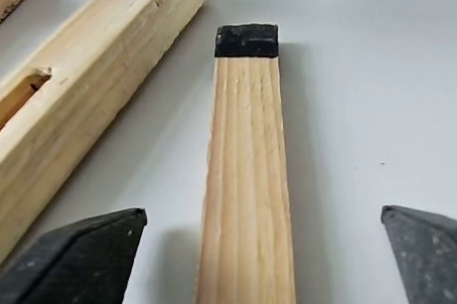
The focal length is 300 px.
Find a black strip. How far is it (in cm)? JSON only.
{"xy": [247, 39], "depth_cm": 13.4}
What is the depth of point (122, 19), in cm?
12.3
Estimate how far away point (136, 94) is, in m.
0.135
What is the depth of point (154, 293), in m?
0.092
